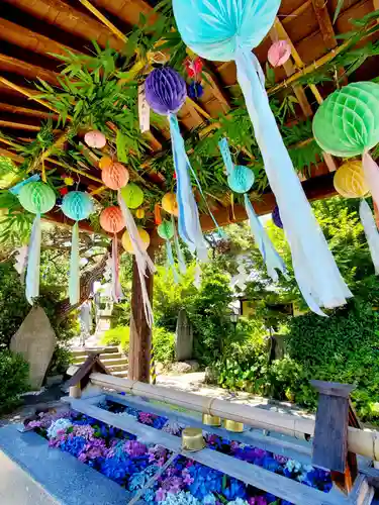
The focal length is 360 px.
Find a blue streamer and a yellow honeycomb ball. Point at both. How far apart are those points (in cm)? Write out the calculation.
Blue streamer: pixel (290, 196), depth ≈ 98.5 cm
Yellow honeycomb ball: pixel (351, 180), depth ≈ 182.8 cm
Offset across the image ≈ 59.2 cm
Depth offset = 182.8 − 98.5 = 84.3 cm
Total distance = √(offset across the image² + depth offset²) = √(59.2² + 84.3²) = 103.0 cm
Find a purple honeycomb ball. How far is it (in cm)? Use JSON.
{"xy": [165, 91], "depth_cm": 141.9}
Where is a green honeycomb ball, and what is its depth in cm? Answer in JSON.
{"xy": [37, 197], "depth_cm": 211.2}
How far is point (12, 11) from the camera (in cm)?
156.1
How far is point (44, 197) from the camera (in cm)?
212.7
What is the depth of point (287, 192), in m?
0.99
